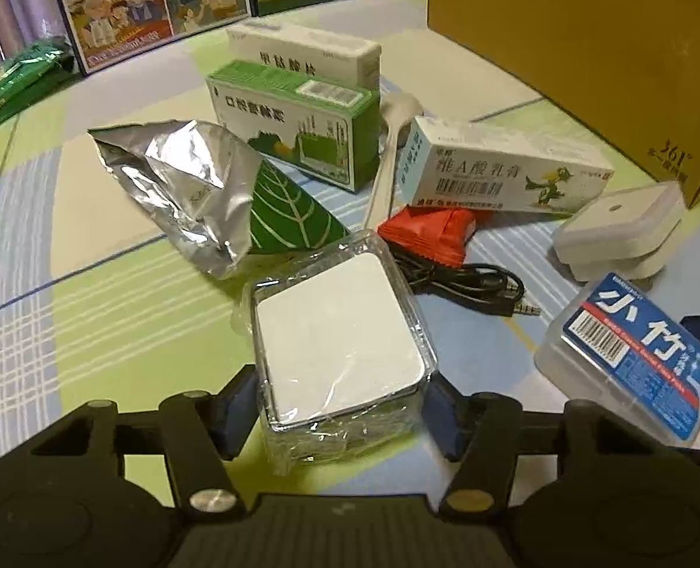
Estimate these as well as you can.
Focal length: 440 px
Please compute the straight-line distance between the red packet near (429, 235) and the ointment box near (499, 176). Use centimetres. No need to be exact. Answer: The distance is about 5cm.
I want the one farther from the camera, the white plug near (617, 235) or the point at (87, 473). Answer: The farther one is the white plug near (617, 235).
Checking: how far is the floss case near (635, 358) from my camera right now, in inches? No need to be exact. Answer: About 6in from the camera.
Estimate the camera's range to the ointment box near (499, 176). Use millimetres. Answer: Somewhere near 207mm.
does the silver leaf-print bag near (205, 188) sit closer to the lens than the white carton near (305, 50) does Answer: Yes.
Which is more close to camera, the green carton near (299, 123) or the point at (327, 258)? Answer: It looks like the point at (327, 258) is nearer.
